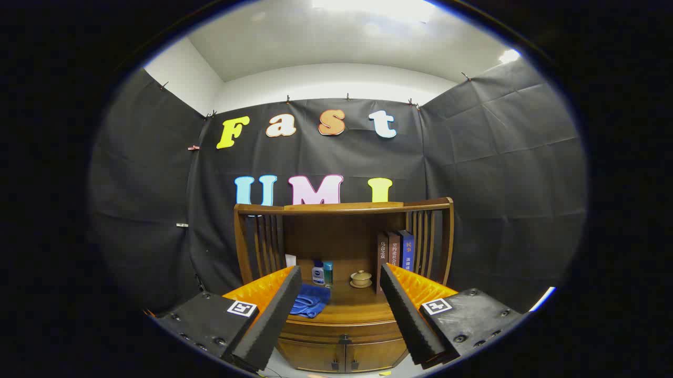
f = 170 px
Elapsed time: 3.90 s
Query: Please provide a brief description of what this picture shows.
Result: A two-fingered gripper faces a wooden cabinet holding books, a blue cloth and other small items, in front of black sheeting decorated with colourful letters.
Query: Looking at this photo, what's the depth of the wooden cabinet at (341, 320)? Round it. Use a full sentence.
Result: The wooden cabinet at (341, 320) appears at a camera distance of 37 cm.
Query: What's the as-the-crow-flies distance from the folded blue cloth at (310, 300) to the point at (394, 83)? Round it. Reply in plain English.
Result: Straight-line distance, the folded blue cloth at (310, 300) to the point at (394, 83): 215 cm.
Query: delta depth the point at (362, 278) vs the folded blue cloth at (310, 300)? Round it. Use a full sentence.
Result: Relative to the folded blue cloth at (310, 300), the point at (362, 278) is further back by 17 cm.
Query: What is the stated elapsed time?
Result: The stated elapsed time is 3.90 s.
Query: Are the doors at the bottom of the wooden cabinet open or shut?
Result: They are shut.
